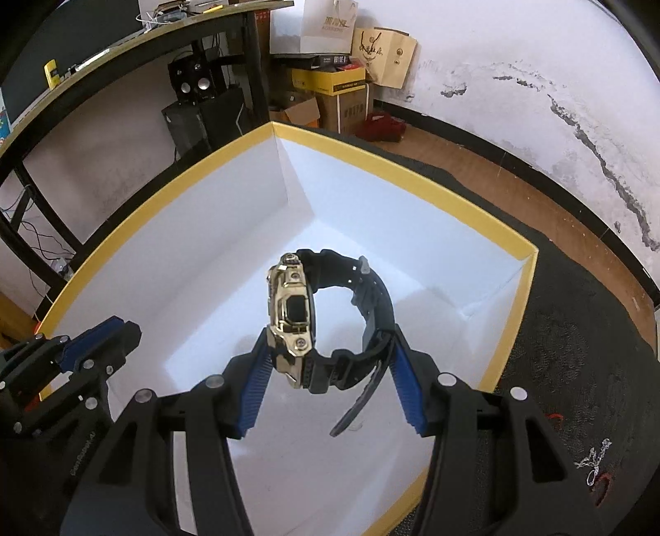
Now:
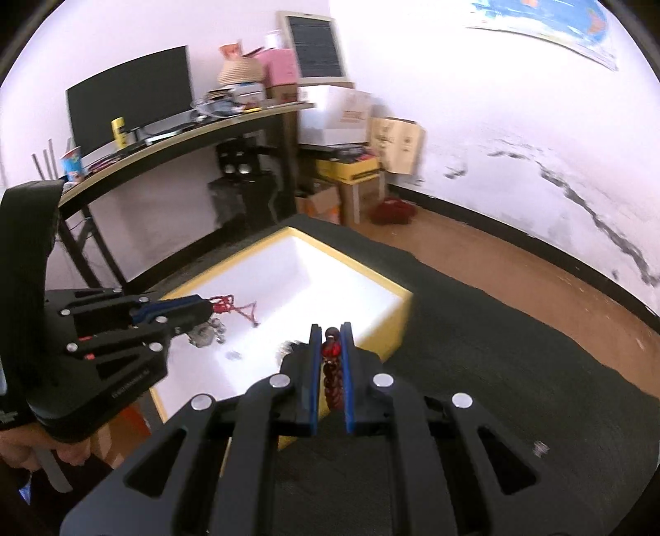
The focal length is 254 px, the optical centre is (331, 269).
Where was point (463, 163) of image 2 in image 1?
[463, 83]
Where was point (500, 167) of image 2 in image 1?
[505, 92]
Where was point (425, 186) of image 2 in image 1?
[417, 103]
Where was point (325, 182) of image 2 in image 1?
[302, 95]
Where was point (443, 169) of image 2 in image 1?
[439, 87]
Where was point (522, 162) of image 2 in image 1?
[531, 91]
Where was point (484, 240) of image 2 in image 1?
[484, 166]
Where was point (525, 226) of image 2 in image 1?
[528, 157]
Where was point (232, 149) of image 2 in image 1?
[188, 65]
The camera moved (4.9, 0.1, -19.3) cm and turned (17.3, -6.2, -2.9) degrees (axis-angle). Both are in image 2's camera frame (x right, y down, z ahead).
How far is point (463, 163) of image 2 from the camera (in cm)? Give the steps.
Match in image 1: (463, 83)
Lens distortion: too large to triangulate
Depth ≈ 126.4 cm
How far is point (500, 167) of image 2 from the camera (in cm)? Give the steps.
Match in image 1: (505, 92)
Lens distortion: too large to triangulate
Depth ≈ 110.6 cm
